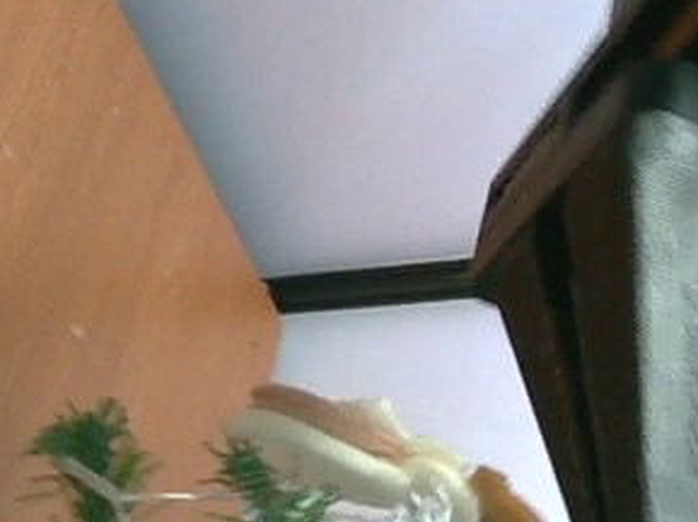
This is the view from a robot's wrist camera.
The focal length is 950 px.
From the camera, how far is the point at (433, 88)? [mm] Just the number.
780
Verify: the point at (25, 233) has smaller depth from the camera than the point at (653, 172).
nope
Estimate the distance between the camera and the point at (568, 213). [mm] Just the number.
132
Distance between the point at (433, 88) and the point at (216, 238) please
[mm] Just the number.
220
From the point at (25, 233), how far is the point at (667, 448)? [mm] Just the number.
498
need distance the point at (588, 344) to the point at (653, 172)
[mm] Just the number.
25
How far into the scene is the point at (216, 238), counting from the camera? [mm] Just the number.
813
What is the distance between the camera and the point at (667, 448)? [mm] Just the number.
112
